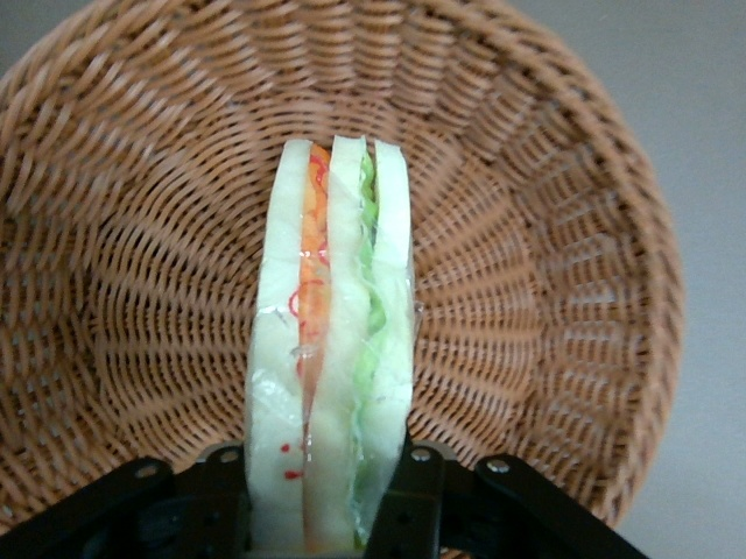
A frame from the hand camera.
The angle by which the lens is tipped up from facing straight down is 5°.
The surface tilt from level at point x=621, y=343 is 57°.
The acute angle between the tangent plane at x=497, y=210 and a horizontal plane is 9°.
